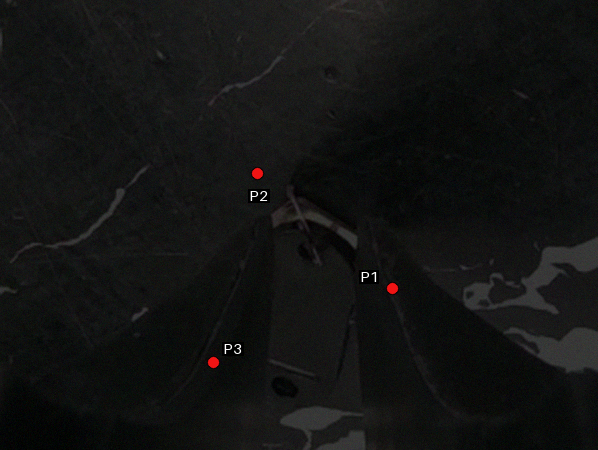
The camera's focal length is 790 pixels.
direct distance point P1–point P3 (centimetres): 3.2
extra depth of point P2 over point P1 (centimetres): 5.3
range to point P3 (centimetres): 8.3
